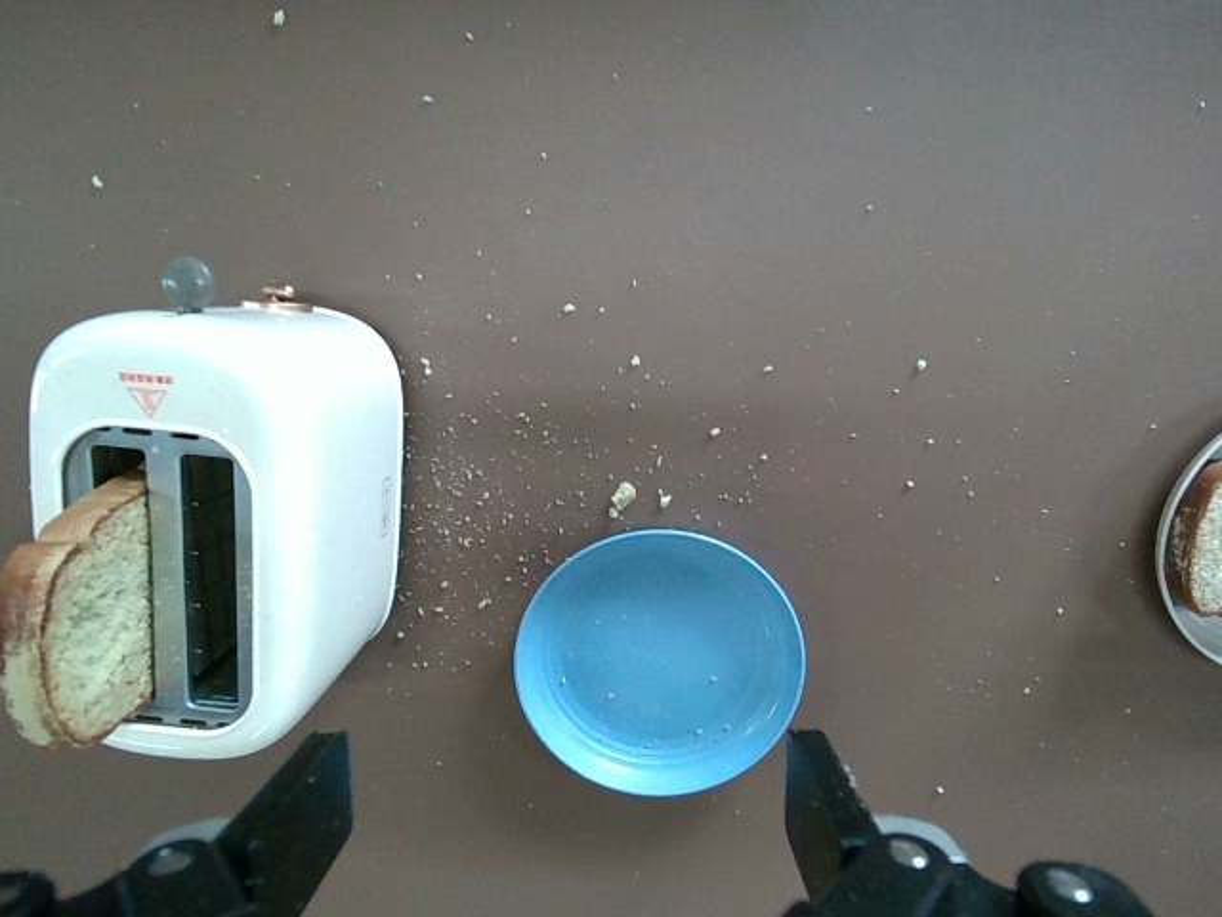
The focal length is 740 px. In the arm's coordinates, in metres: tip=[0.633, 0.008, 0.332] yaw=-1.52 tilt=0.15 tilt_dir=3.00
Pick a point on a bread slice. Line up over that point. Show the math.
Bread slice: pixel (73, 587)
Where the gripper would land: (616, 438)
Offset right in the picture ≈ -0.218 m
Offset up in the picture ≈ -0.017 m
Picture right, in the arm's axes = (cos(yaw), sin(yaw)) = (cos(-1.52), sin(-1.52)) = (0.051, -0.999)
Picture up, in the arm's axes = (-sin(yaw), cos(yaw)) = (0.999, 0.051)
Move = offset right × picture right + offset up × picture up = -0.218 × (0.051, -0.999) + (-0.017) × (0.999, 0.051) = (-0.028, 0.217) m
Goal = tip + move = (0.633, 0.008) + (-0.028, 0.217) = (0.605, 0.225) m
Distance to move = √((-0.028)² + 0.217²) = 0.219 m
Lined up before moving (within 0.02 m)? 0.219 ≥ 0.02, so no
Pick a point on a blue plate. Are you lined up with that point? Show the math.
Blue plate: pixel (659, 660)
Where the gripper would land: (616, 438)
Offset right in the picture ≈ 0.028 m
Offset up in the picture ≈ -0.158 m
Picture right, in the arm's axes = (cos(yaw), sin(yaw)) = (cos(-1.52), sin(-1.52)) = (0.051, -0.999)
Picture up, in the arm's axes = (-sin(yaw), cos(yaw)) = (0.999, 0.051)
Move = offset right × picture right + offset up × picture up = 0.028 × (0.051, -0.999) + (-0.158) × (0.999, 0.051) = (-0.156, -0.036) m
Goal = tip + move = (0.633, 0.008) + (-0.156, -0.036) = (0.477, -0.028) m
Distance to move = √((-0.156)² + (-0.036)²) = 0.160 m
Lined up (within 0.02 m)? 0.160 ≥ 0.02, so no
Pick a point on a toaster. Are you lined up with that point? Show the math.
Toaster: pixel (256, 411)
Where the gripper would land: (616, 438)
Offset right in the picture ≈ -0.156 m
Offset up in the picture ≈ 0.048 m
Picture right, in the arm's axes = (cos(yaw), sin(yaw)) = (cos(-1.52), sin(-1.52)) = (0.051, -0.999)
Picture up, in the arm's axes = (-sin(yaw), cos(yaw)) = (0.999, 0.051)
Move = offset right × picture right + offset up × picture up = -0.156 × (0.051, -0.999) + 0.048 × (0.999, 0.051) = (0.040, 0.158) m
Goal = tip + move = (0.633, 0.008) + (0.040, 0.158) = (0.673, 0.166) m
Distance to move = √(0.040² + 0.158²) = 0.163 m
Lined up (within 0.02 m)? 0.163 ≥ 0.02, so no
